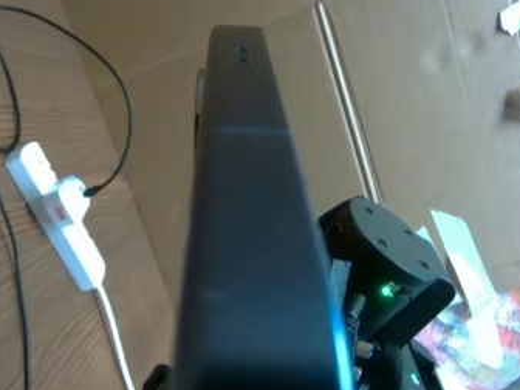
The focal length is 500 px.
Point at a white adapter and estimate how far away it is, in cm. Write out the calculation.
Position in the image: (58, 200)
Opposite edges: (26, 145), (104, 275)
Size in the image = √((104 - 26)² + (275 - 145)²) = 152 px
Physical size ≈ 20.1 cm
Depth = focal length · physical size / size in the image = 500 · 20.1 / 152 = 66.1 cm
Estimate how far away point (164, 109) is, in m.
0.953
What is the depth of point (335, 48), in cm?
87.3
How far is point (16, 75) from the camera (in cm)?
68.9
